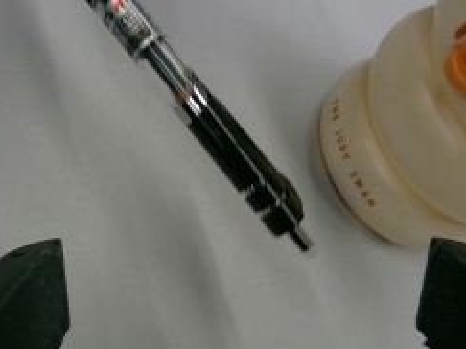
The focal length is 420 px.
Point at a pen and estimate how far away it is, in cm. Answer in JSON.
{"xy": [259, 183], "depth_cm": 12.0}
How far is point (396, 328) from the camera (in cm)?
19.0
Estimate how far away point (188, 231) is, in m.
0.165
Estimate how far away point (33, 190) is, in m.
0.146
